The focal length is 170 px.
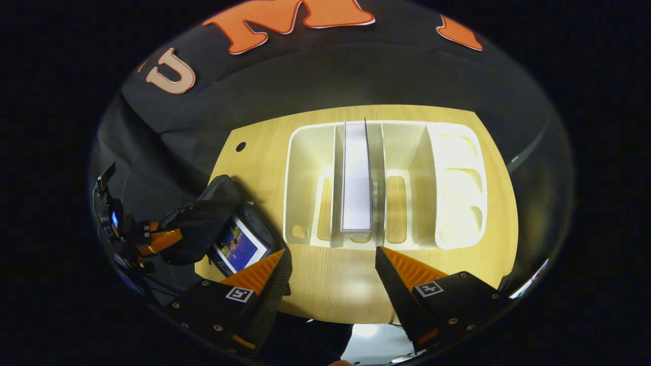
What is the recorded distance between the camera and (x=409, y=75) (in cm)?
30.7

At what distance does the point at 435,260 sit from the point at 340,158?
0.337m

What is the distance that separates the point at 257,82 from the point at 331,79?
0.230m

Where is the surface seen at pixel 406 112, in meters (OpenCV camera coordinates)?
(0.285, -0.309, 0.479)

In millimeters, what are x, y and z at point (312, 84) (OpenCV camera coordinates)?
(-47, -359, 403)

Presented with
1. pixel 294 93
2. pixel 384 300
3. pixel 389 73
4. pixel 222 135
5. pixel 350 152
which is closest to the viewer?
pixel 350 152

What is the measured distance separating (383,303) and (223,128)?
3.281ft

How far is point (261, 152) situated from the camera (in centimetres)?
56.6

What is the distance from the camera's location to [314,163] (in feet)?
1.297

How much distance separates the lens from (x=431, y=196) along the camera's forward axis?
23.4cm

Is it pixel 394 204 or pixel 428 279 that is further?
pixel 394 204

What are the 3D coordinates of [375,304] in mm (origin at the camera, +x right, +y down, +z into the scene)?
(110, 304, 274)

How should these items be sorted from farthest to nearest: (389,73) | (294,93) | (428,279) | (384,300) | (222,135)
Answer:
(222,135) → (294,93) → (389,73) → (384,300) → (428,279)

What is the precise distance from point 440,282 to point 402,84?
0.526 m

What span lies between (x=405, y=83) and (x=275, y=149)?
1.641ft

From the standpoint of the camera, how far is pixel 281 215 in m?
0.437

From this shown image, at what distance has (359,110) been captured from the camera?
53.0 centimetres

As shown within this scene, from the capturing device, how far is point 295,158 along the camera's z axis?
317 mm

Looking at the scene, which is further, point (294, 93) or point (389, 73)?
point (294, 93)

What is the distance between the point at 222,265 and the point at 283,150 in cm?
49.3

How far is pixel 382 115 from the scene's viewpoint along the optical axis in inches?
19.60

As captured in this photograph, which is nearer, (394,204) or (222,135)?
(394,204)

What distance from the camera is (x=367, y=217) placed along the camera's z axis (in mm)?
150
